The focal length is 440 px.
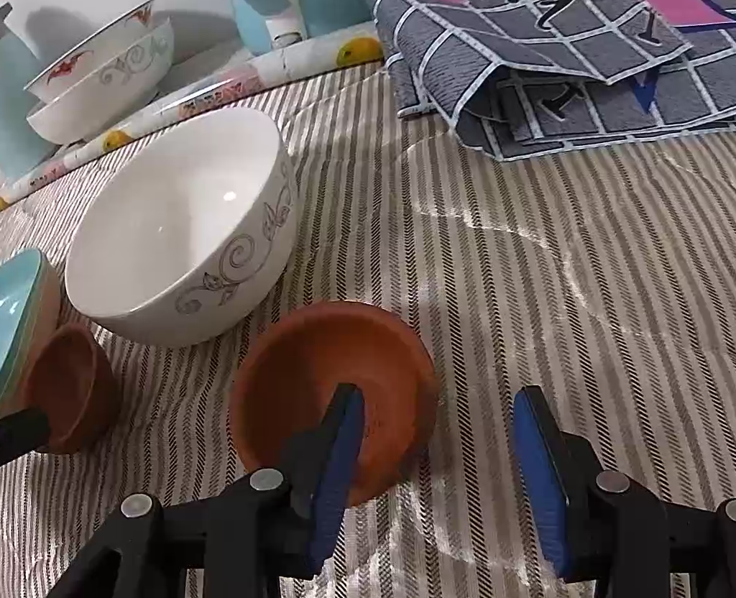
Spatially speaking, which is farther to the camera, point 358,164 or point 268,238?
point 358,164

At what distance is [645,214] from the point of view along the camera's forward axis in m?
0.176

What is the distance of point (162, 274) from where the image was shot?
21.8cm

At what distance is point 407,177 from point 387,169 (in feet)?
0.045

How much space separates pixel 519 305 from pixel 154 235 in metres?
0.188

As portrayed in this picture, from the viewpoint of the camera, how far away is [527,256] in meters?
0.182

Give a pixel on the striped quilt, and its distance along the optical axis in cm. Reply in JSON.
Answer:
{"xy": [679, 333], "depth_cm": 14.2}

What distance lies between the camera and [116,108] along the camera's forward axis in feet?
1.180

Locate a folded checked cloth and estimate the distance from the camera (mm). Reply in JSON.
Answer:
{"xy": [573, 46], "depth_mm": 211}

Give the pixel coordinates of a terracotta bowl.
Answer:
(336,376)

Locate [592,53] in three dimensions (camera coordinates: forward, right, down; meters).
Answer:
(0.207, 0.127, -0.146)

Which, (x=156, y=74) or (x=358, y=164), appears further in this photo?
(x=156, y=74)

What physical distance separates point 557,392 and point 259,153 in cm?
16.5

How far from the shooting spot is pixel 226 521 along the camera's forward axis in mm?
68

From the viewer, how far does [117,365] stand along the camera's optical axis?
0.217 metres

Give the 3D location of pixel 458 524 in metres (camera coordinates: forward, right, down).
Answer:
(0.133, 0.028, 0.076)

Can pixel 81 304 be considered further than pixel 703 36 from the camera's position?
No

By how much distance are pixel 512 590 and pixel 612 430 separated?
2.57 inches

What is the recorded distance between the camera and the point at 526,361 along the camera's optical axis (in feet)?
0.515

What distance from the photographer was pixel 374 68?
31.0cm
